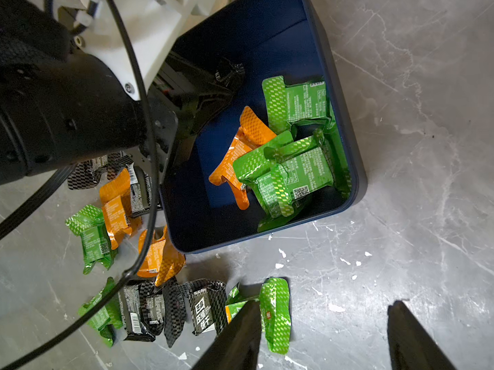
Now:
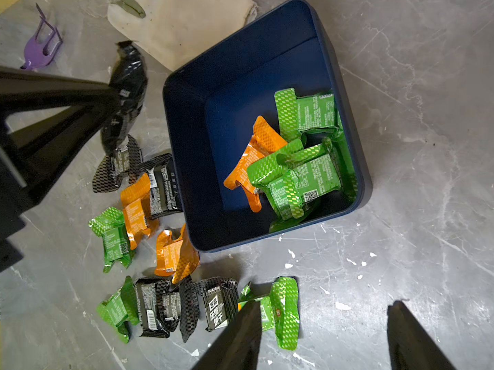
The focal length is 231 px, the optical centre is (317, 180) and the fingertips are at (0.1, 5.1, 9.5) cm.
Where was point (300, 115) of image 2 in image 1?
[289, 105]
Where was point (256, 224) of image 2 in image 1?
[244, 223]
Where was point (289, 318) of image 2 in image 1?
[280, 321]
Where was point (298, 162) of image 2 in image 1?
[287, 156]
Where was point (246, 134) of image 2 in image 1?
[233, 126]
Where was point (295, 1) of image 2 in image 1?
out of view
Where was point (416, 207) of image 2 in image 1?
[413, 203]
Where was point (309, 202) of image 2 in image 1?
[299, 199]
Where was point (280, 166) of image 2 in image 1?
[268, 160]
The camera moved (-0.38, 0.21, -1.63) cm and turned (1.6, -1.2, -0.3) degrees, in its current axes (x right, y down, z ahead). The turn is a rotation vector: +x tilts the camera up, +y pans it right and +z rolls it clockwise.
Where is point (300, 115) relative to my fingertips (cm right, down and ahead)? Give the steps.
In image 1: (289, 105)
Lens distortion: small
Corrected for the turn = (289, 105) rotated by (-1.6, 1.2, 0.3) degrees = (294, 112)
Shift in x = 294 - 300 = -6 px, too small to triangulate
Depth ≈ 24.7 cm
Right of the camera ≈ -1.8 cm
Down from the camera ≈ -6.6 cm
Offset = (right, down, depth) - fingertips = (-1.8, -6.6, 24.7) - (0.1, 5.1, 9.5) = (-1.9, -11.7, 15.2) cm
If I closed now, would that point be between the fingertips? no
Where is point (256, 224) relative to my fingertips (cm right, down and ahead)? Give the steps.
In image 1: (244, 223)
Lens distortion: small
Corrected for the turn = (244, 223) rotated by (-1.6, 1.2, 0.3) degrees = (249, 229)
Shift in x = 249 - 256 = -7 px, too small to triangulate
Depth ≈ 27.6 cm
Right of the camera ≈ -7.2 cm
Down from the camera ≈ 4.9 cm
Offset = (right, down, depth) - fingertips = (-7.2, 4.9, 27.6) - (0.1, 5.1, 9.5) = (-7.3, -0.2, 18.1) cm
If I closed now, would that point be between the fingertips? no
